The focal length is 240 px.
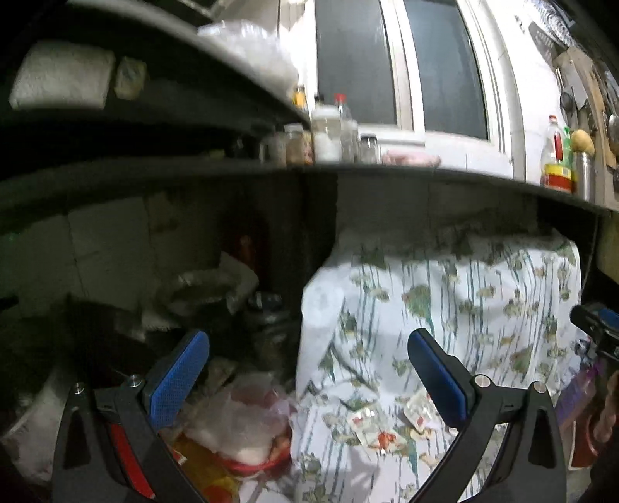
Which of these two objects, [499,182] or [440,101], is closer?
[499,182]

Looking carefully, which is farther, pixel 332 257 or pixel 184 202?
pixel 184 202

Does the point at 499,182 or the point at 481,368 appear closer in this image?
the point at 499,182

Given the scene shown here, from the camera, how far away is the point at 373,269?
1.669 feet

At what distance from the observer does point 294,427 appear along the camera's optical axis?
424 mm

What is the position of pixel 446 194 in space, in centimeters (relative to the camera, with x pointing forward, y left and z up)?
(63.2, -42.9, 20.6)

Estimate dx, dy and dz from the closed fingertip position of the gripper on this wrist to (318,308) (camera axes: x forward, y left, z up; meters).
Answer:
(0.316, -0.019, -0.057)

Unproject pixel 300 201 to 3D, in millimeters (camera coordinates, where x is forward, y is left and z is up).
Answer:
(489, 18, 125)

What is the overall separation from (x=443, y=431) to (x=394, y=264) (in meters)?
0.387

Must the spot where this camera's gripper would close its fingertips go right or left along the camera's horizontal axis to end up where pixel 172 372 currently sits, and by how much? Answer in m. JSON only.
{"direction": "left", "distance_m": 0.051}

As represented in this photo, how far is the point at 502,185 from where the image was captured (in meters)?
0.290

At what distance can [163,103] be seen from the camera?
130 mm

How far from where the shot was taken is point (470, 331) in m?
0.405

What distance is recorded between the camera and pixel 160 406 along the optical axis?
0.059 m

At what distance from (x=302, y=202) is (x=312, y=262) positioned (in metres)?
0.136

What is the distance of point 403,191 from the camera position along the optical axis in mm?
676

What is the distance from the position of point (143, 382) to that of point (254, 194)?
680 mm

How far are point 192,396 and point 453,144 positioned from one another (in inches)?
42.01

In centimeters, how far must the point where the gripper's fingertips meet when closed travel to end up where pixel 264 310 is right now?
33.9

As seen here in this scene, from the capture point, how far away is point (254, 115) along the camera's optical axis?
260 millimetres

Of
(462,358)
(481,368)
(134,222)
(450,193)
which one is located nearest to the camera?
(481,368)

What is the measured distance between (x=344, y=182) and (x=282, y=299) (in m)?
0.441

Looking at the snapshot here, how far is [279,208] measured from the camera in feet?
1.795

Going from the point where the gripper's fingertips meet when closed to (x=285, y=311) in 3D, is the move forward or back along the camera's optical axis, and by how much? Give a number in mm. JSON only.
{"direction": "forward", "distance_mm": 328}

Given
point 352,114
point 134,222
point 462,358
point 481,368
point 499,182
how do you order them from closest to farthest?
point 499,182
point 481,368
point 462,358
point 134,222
point 352,114

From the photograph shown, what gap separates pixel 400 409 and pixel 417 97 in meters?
0.933

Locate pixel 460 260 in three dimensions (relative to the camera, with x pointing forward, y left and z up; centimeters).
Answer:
(45.0, -33.6, 0.1)
